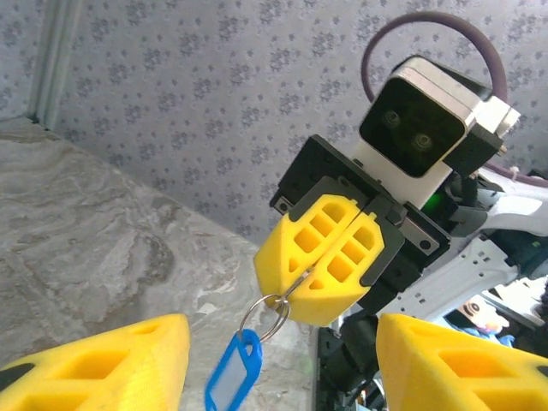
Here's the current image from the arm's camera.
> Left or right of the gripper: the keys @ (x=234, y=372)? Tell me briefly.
That's left.
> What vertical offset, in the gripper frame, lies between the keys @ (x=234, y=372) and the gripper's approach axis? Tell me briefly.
Looks like 4.9 cm down.
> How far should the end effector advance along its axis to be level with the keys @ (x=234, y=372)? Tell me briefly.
Approximately 2.5 cm.
